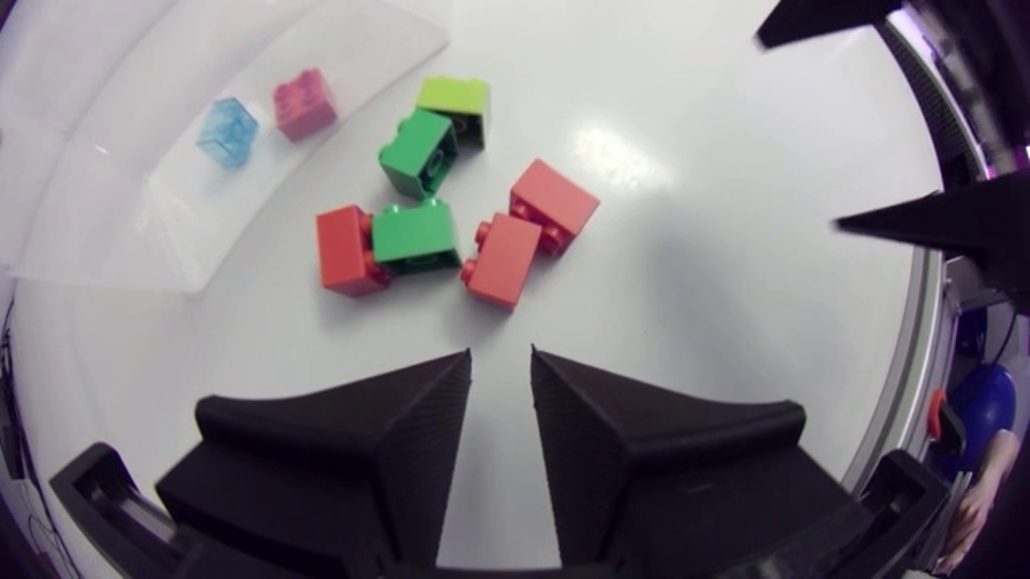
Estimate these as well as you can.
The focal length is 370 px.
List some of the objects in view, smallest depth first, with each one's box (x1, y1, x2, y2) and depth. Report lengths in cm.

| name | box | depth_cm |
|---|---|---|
| red toy brick | [317, 206, 389, 298] | 13.4 |
| red toy brick | [460, 214, 542, 309] | 13.6 |
| lime green toy brick | [372, 199, 460, 275] | 13.6 |
| red toy brick | [509, 159, 599, 254] | 14.0 |
| lime green toy brick | [380, 109, 457, 201] | 14.4 |
| lime green toy brick | [417, 77, 491, 146] | 15.1 |
| translucent blue toy brick | [196, 98, 258, 169] | 16.0 |
| red toy brick | [274, 68, 336, 142] | 16.3 |

